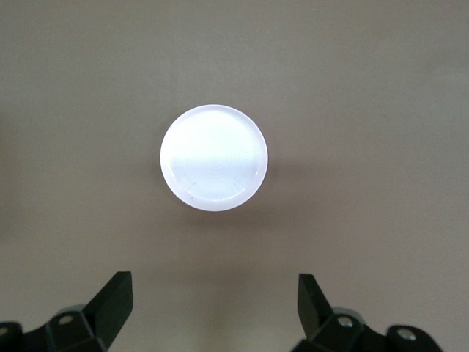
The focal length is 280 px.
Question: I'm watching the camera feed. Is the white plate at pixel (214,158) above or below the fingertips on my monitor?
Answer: above

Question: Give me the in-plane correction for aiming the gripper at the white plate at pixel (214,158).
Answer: 2.5 centimetres left; 5.4 centimetres up

